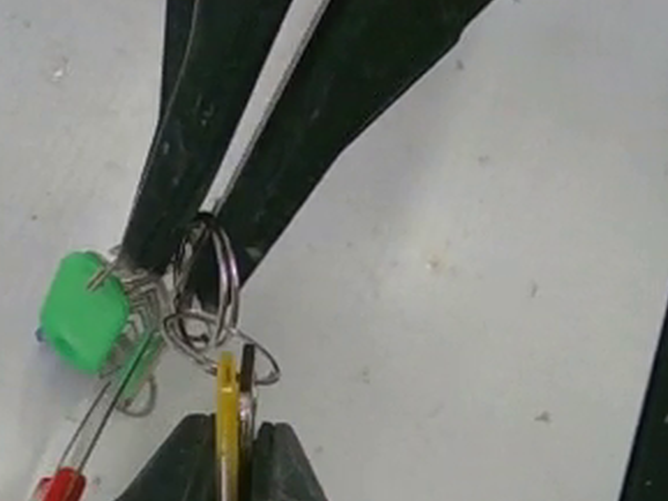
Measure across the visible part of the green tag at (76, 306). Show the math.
Real span ~ 2.6 cm
Edge pixels: (50, 293), (122, 329)
Apparent span = sqrt((122 - 50)**2 + (329 - 293)**2) = 80 px
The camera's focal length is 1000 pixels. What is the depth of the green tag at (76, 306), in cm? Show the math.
Depth = focal length * real span / apparent span = 1000 * 2.6 / 80 = 32.5 cm
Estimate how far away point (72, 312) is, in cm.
30.5
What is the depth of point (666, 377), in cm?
39.3
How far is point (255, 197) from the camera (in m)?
0.155
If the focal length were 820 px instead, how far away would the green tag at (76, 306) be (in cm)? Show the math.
Depth = focal length * real span / apparent span = 820 * 2.6 / 80 = 26.6 cm
